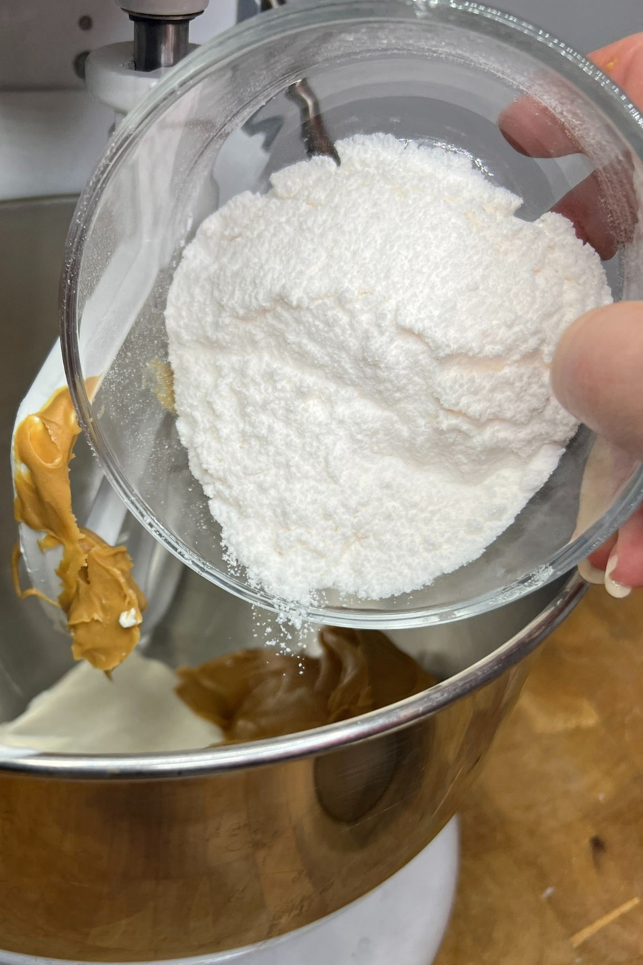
1. Width across the white powder mound, please. (in m)
about 0.100 metres
